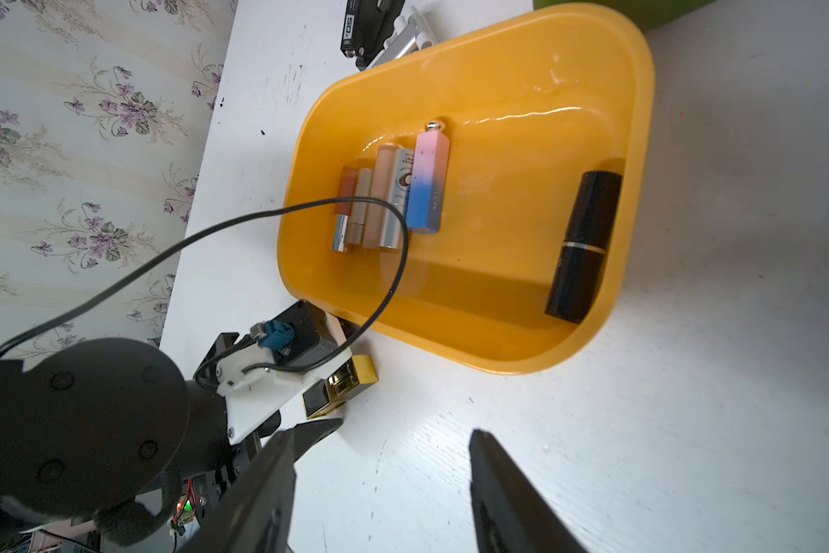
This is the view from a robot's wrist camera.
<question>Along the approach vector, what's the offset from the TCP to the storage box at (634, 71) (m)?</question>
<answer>The storage box at (634, 71): 0.093 metres.</answer>
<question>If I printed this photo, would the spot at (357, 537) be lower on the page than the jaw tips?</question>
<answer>Yes.</answer>
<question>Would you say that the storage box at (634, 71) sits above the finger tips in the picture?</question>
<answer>Yes.</answer>
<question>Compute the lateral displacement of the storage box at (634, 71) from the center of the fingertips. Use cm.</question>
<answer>It comes to 10.6 centimetres right.</answer>
